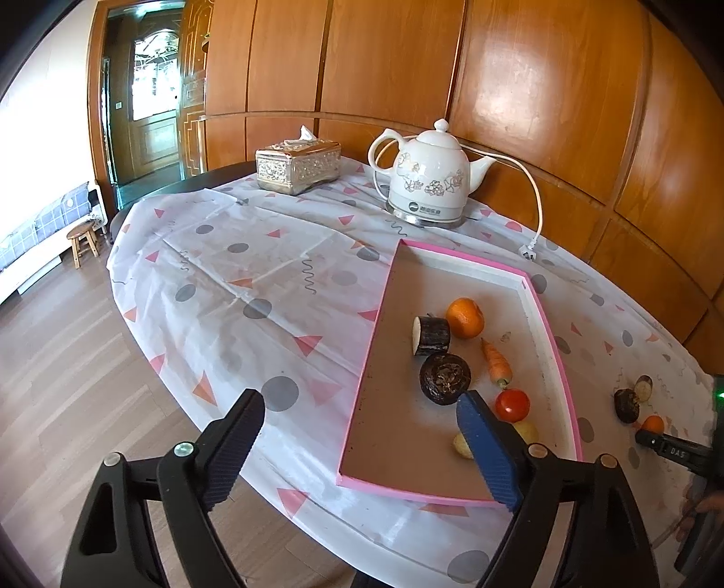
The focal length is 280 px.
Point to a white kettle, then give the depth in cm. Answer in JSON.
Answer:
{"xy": [430, 181], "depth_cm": 41.7}

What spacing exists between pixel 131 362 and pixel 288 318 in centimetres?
20.5

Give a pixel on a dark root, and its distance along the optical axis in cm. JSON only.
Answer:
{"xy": [445, 378], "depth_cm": 20.4}

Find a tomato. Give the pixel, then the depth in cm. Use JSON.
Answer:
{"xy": [512, 405], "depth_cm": 19.2}

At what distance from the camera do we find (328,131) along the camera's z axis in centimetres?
65.5

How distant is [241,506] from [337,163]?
66.5 cm

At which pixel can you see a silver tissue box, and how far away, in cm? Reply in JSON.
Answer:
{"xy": [297, 165], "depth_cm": 49.4}

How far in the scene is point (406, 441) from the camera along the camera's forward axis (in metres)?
0.187

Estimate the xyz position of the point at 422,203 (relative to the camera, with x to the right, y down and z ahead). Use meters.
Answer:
(0.108, -0.193, 0.448)

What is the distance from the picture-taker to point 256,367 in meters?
0.223

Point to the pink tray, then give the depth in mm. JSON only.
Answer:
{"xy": [457, 258], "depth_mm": 352}

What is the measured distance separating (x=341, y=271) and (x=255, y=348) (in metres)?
0.152

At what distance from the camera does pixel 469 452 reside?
0.169 meters

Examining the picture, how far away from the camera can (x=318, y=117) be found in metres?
0.641

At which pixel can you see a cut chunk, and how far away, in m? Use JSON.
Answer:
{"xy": [431, 335], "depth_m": 0.225}

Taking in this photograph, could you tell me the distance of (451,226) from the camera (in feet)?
1.579

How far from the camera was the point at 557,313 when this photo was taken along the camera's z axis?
332 millimetres

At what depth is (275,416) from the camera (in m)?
0.196

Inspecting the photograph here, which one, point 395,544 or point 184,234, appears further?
point 184,234

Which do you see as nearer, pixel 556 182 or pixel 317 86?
pixel 556 182

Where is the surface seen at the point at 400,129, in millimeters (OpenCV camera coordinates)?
(96, -442, 550)

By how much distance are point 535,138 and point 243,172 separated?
2.364ft

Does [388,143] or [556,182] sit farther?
[388,143]
